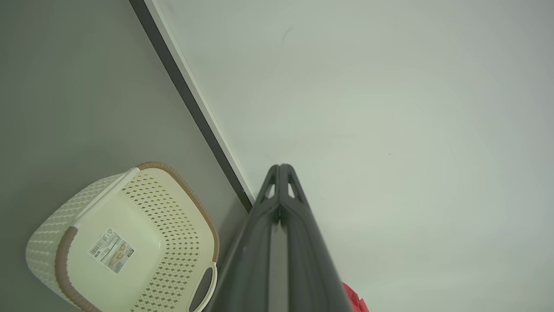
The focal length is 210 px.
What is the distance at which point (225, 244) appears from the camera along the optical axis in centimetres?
71.0
